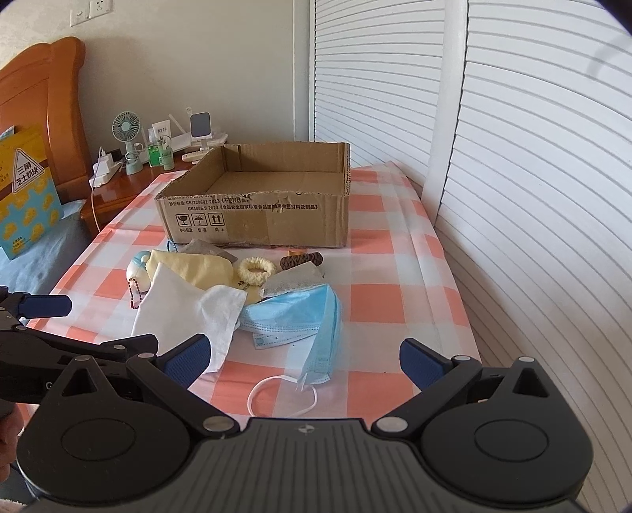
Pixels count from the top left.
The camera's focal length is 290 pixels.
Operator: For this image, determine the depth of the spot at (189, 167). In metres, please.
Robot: around 0.797 m
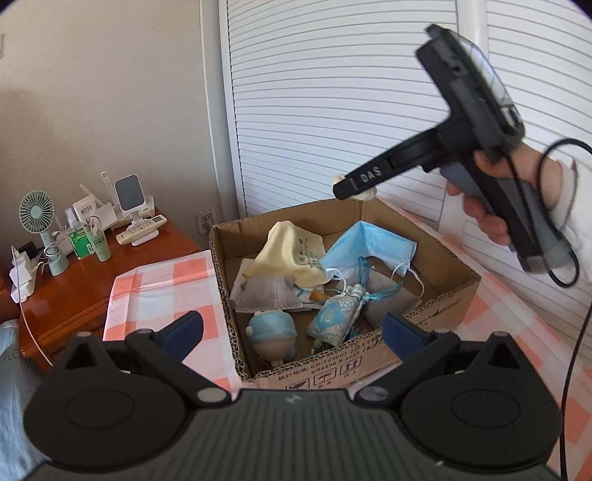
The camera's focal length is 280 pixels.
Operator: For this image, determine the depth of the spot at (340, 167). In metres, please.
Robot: around 0.637 m
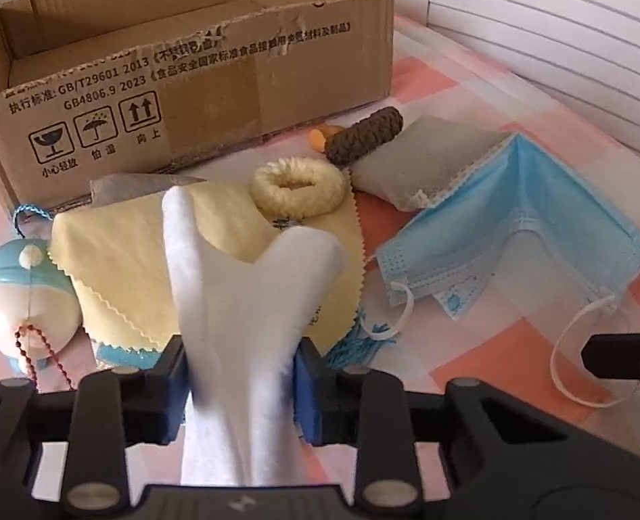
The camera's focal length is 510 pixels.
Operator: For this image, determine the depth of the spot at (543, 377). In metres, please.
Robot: around 0.188 m
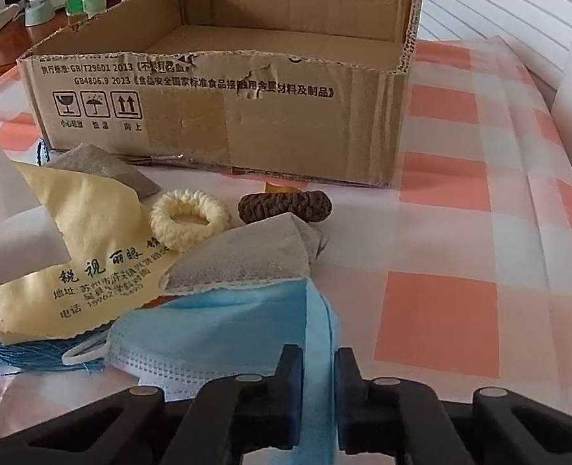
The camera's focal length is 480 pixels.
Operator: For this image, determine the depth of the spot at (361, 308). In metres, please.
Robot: around 0.221 m
